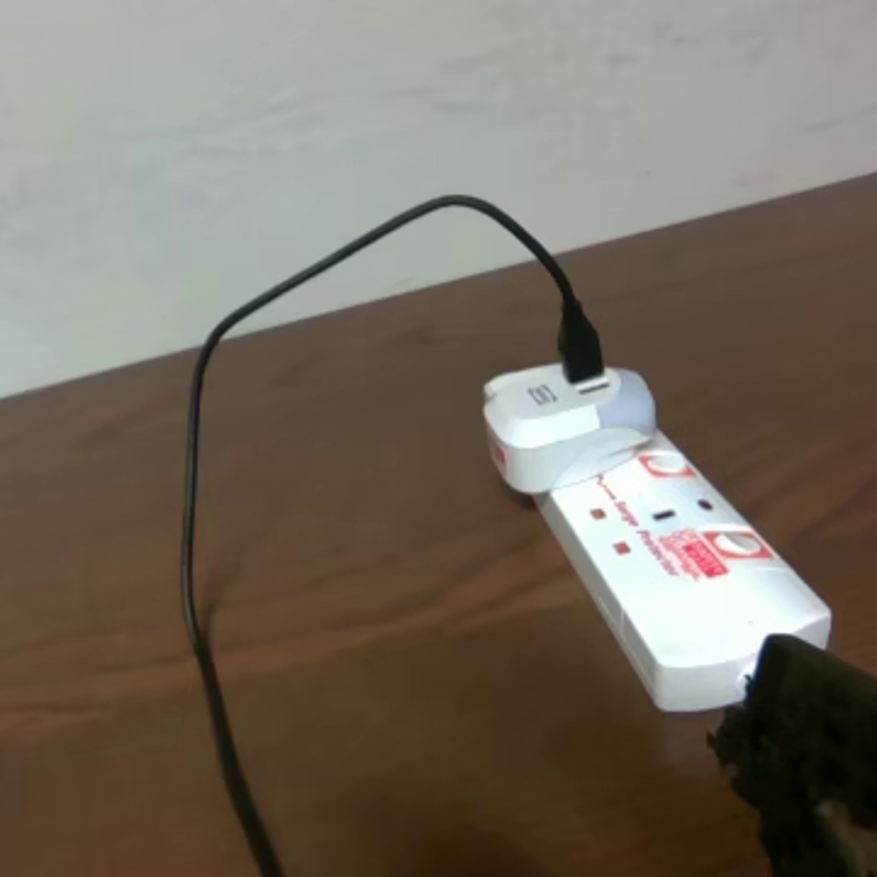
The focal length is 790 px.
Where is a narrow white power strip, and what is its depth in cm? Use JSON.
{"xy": [695, 588], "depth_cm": 27.9}
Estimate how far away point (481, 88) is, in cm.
55.3
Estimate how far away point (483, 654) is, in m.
0.307
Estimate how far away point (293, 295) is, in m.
0.619
